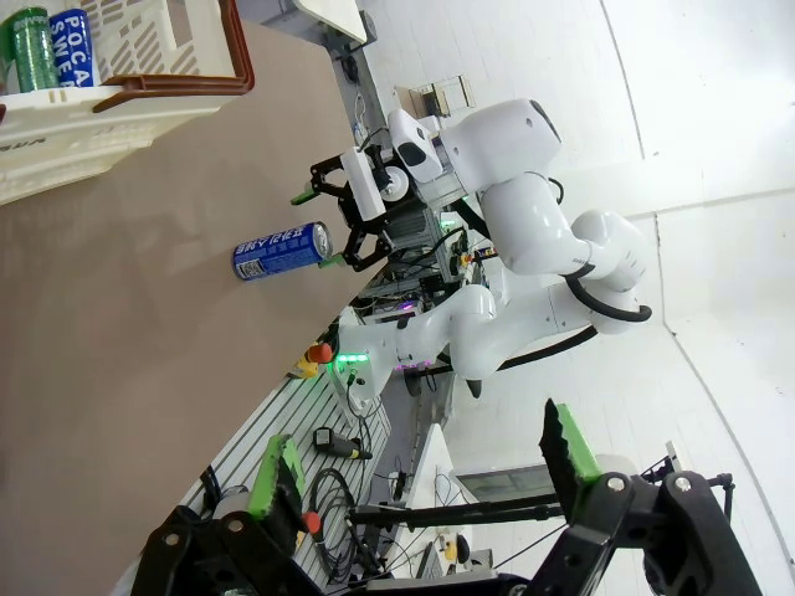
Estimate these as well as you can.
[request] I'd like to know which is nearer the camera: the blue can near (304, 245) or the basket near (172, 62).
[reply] the basket
